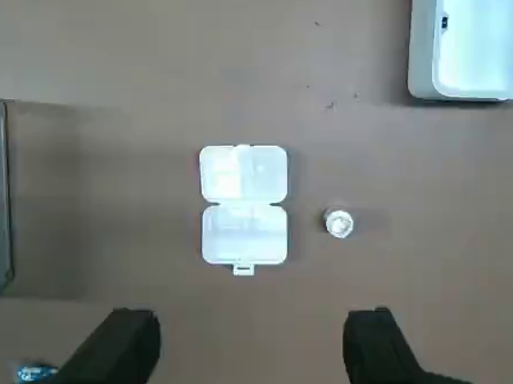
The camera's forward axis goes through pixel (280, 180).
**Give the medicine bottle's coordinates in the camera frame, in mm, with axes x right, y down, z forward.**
(71, 53, 539)

